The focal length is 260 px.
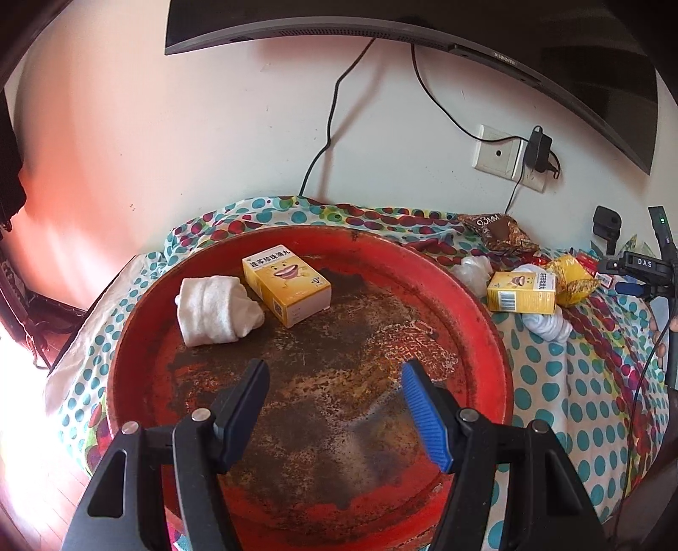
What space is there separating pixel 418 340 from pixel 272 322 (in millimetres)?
137

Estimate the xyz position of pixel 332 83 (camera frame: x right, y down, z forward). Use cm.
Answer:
(-0.3, -32.5, 31.2)

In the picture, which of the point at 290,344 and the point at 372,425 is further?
the point at 290,344

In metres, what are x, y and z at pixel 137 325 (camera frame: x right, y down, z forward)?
(-0.171, 0.030, 0.176)

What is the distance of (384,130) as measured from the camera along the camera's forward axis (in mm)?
359

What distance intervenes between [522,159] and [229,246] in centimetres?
50.2

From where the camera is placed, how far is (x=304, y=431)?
0.527ft

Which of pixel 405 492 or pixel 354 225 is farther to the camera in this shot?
pixel 354 225

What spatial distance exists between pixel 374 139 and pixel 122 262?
2.446ft

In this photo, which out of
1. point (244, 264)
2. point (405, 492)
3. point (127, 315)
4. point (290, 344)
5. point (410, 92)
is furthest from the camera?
point (127, 315)

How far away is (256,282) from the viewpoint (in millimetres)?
244

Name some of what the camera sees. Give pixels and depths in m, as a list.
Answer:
- round red tray (487, 323): 0.199 m
- yellow medicine box (288, 284): 0.232 m
- rolled white sock (215, 308): 0.186 m

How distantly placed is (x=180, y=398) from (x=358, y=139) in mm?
424

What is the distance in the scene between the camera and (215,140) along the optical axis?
0.379m

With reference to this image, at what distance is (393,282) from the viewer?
29.3cm

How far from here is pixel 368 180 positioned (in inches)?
16.51

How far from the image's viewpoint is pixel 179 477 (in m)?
0.043

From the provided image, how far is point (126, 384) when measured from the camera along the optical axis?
5.44 inches
